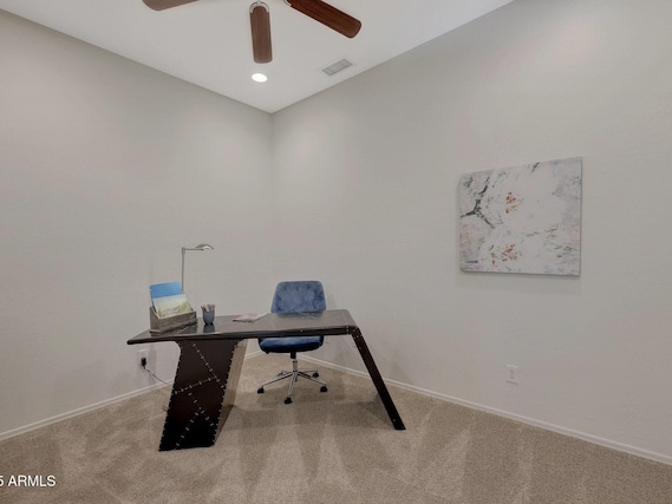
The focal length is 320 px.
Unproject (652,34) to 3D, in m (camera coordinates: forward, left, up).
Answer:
(1.78, -1.85, 1.27)

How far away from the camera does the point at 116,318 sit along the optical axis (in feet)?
9.42

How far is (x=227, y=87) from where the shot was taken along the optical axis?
11.4ft

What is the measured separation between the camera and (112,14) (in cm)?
240

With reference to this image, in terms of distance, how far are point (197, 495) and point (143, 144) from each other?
2.86m

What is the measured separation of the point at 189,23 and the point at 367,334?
304 cm

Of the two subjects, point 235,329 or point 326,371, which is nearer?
point 235,329

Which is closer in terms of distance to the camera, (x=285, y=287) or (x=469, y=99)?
(x=469, y=99)

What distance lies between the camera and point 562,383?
82.8 inches

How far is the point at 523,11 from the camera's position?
7.27 ft

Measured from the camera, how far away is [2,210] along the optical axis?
2.36m

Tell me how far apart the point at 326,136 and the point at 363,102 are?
0.56m

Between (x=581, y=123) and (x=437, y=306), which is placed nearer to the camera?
(x=581, y=123)

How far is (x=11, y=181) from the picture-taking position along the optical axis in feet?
7.86

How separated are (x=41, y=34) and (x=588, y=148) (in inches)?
159

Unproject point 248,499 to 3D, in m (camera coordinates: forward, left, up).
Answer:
(1.67, 0.45, -1.29)

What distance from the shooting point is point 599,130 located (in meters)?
1.95

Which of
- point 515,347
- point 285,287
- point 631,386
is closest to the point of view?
point 631,386

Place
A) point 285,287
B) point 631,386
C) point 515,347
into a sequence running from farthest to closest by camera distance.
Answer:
point 285,287, point 515,347, point 631,386

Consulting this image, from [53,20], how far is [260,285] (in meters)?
2.91

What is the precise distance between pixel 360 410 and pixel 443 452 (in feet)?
2.44

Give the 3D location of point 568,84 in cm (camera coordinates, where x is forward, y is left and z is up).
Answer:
(205, -156, 112)

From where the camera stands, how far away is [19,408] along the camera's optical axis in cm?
241
